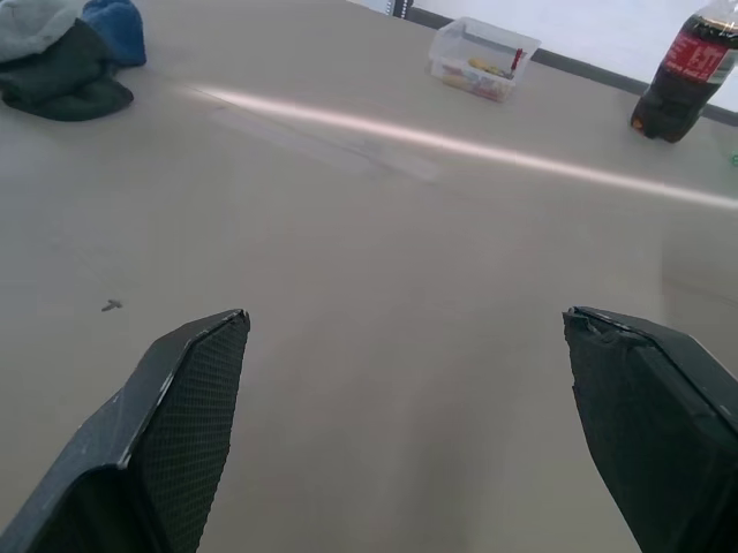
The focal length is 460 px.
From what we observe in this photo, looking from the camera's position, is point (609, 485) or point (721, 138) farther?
point (721, 138)

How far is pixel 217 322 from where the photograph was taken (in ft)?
0.286

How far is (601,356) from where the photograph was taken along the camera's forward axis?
82 millimetres

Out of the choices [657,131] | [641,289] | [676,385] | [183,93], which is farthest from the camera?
[657,131]

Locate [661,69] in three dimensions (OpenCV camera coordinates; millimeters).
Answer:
(300, -207, 452)

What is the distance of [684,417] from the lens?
61 mm

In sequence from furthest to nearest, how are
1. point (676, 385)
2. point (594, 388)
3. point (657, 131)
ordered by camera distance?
point (657, 131) → point (594, 388) → point (676, 385)

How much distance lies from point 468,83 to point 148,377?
1.616 ft

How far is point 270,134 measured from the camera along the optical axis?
351 millimetres

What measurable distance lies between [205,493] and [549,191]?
1.159 ft

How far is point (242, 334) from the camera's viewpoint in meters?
0.100

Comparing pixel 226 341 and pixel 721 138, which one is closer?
pixel 226 341

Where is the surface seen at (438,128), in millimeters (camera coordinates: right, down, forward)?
(69, -133, 410)

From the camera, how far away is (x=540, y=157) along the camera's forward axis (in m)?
0.404

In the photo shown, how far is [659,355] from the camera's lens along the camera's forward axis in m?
0.070

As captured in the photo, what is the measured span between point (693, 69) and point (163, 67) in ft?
1.612

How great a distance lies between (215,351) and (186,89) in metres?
0.362

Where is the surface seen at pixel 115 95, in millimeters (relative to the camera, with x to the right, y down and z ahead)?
(-179, -131, 329)

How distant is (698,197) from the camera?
40.4cm

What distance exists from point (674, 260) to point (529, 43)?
12.60 inches

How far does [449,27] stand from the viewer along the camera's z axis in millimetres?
488

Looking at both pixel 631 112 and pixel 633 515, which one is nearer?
pixel 633 515

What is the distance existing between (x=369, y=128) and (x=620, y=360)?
0.342m
